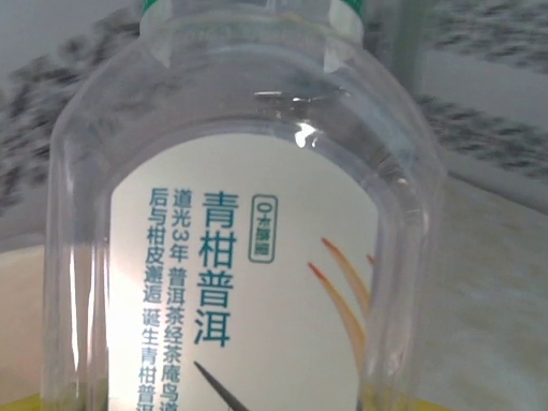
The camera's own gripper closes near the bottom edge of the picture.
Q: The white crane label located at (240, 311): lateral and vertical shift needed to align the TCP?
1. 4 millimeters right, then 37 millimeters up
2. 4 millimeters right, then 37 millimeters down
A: 1
